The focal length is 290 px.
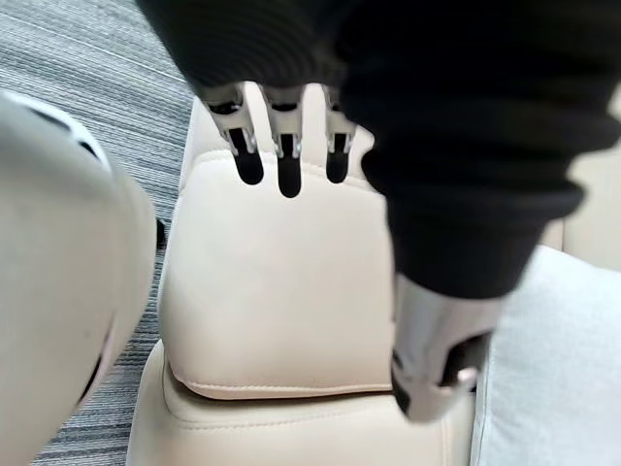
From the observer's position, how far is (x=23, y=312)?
0.159 meters

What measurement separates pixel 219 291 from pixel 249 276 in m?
0.026

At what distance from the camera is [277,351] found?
0.718 ft

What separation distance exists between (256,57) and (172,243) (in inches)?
8.47

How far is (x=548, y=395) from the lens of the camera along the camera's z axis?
29.2 centimetres

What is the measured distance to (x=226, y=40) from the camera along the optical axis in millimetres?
65

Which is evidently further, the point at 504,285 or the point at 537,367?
the point at 537,367

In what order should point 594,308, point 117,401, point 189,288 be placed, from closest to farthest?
point 189,288 → point 594,308 → point 117,401

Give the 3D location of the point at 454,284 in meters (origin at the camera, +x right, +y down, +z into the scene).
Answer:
(0.029, 0.010, 0.063)

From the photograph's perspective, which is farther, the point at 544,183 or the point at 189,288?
the point at 189,288

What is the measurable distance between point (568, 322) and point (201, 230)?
0.357m

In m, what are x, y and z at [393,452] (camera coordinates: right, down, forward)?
(0.067, 0.195, 0.273)

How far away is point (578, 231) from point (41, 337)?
687mm

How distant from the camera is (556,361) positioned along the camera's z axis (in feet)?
0.964

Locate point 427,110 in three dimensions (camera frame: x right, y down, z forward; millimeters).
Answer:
(18, -22, 51)

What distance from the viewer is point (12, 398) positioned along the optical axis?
15.5 cm

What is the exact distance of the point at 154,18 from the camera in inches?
2.44

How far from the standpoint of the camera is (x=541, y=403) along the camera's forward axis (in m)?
0.293

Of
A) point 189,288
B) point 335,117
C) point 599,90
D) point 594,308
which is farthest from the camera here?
point 594,308

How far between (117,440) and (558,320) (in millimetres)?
680

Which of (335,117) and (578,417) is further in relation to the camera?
(578,417)

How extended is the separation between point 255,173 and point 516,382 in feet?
1.134

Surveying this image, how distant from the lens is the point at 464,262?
2.37 inches
